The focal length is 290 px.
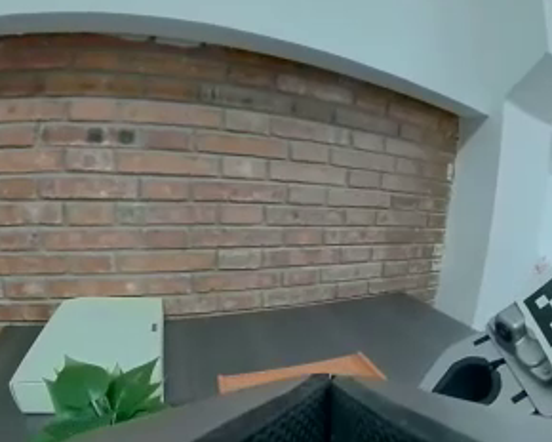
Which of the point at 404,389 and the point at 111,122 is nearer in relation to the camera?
the point at 404,389

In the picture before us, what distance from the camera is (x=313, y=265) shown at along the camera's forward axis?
0.86m

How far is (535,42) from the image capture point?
0.63m

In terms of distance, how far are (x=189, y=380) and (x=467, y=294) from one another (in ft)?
3.27

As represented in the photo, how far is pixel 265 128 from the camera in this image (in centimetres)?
76.3

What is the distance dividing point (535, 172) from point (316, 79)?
96.6 centimetres

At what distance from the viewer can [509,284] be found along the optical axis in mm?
921

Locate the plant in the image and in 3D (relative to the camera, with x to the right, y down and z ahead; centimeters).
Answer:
(99,393), at (-20.7, 18.8, 28.0)

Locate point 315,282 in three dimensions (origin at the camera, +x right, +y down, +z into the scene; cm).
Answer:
(11.8, 19.3, 87.4)

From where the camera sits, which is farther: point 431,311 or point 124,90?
point 431,311

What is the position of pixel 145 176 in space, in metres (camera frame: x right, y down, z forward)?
(-0.319, -0.109, 0.693)

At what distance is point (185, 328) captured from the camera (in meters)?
0.70

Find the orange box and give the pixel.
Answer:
(297,374)

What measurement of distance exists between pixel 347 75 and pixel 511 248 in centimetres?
90.2

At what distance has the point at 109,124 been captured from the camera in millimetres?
650

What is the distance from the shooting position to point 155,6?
0.52m

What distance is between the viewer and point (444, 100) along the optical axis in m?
0.79

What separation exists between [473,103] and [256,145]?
0.74 metres
